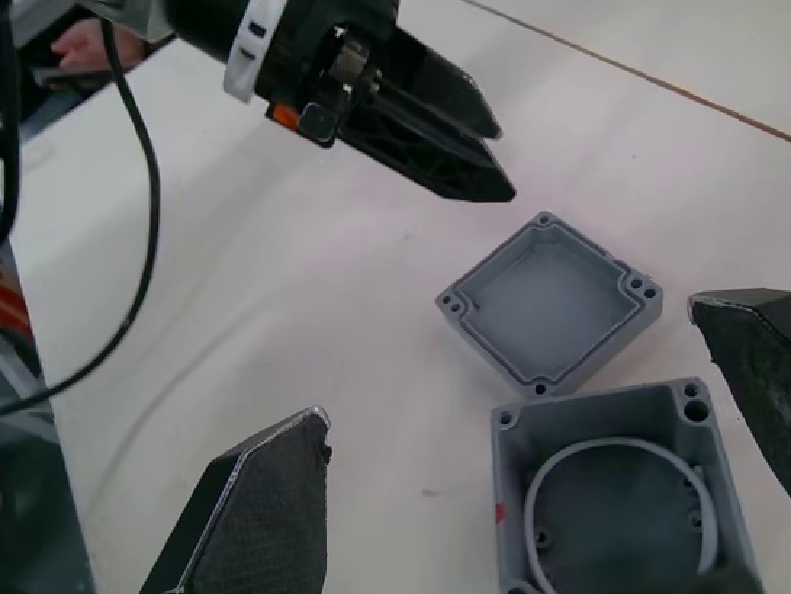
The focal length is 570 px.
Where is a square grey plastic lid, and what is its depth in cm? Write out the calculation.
Location: (549, 305)
Opposite edges: (488, 359), (608, 254)
Size in pixels = √((608 - 488)² + (359 - 254)²) = 159 px
Actual size ≈ 7.1 cm
Distance from the camera = focal length × actual size / size in pixels = 570 × 7.1 / 159 = 25.5 cm
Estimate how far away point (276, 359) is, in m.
0.29
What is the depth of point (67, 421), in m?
0.30
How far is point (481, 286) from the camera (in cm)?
25.7
